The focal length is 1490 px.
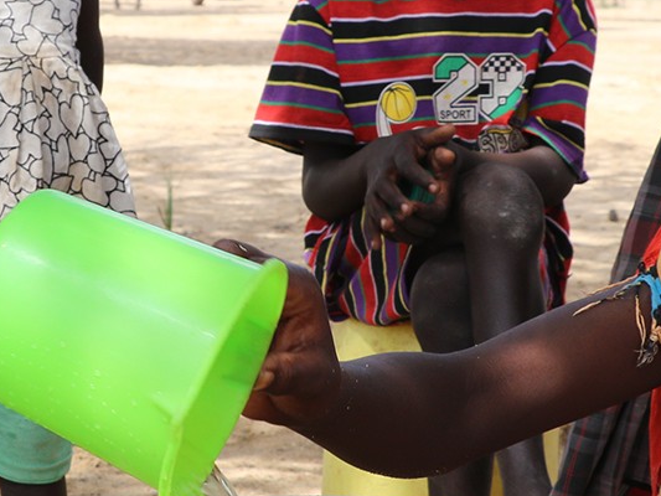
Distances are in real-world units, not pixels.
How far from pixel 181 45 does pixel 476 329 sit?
1594cm

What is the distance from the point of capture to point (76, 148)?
2.26 meters

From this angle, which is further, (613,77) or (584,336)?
(613,77)

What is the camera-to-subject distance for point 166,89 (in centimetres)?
1138

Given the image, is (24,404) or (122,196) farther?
(122,196)

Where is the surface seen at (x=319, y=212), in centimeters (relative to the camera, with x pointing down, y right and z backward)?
(-6, -2, -241)

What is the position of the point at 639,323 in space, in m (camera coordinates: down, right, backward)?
(0.07, 0.31, -1.48)

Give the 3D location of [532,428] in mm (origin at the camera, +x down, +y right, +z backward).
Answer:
(176, 197, -1449)

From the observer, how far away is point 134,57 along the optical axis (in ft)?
50.3

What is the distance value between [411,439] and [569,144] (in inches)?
43.5

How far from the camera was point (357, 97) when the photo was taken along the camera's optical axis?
2383 millimetres

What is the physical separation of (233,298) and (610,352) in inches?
23.7

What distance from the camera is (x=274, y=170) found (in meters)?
7.51

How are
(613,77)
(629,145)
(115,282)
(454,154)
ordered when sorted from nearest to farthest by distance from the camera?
(115,282) → (454,154) → (629,145) → (613,77)

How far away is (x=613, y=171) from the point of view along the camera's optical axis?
778cm

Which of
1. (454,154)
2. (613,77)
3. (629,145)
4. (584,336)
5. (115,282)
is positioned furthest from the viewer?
(613,77)

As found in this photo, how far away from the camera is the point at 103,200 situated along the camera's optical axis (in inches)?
90.3

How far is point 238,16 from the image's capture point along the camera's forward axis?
2678 cm

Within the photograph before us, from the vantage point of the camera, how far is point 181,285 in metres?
0.99

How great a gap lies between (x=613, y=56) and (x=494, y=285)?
14098 mm

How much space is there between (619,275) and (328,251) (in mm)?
472

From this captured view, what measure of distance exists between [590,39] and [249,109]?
7.99 meters
